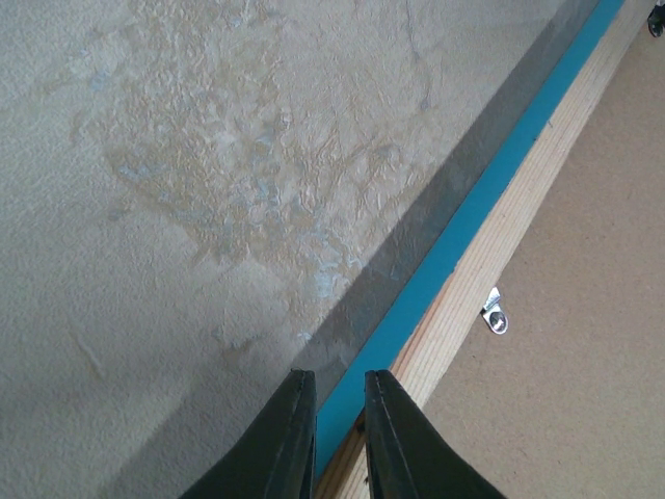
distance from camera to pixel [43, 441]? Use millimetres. 86 millimetres
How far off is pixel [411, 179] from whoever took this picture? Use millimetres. 135 millimetres
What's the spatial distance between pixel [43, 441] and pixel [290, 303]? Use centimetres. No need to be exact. 6 centimetres
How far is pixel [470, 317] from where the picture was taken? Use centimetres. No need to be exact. 11 centimetres
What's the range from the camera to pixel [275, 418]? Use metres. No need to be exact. 0.07 metres
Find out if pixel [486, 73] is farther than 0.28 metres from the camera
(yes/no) no
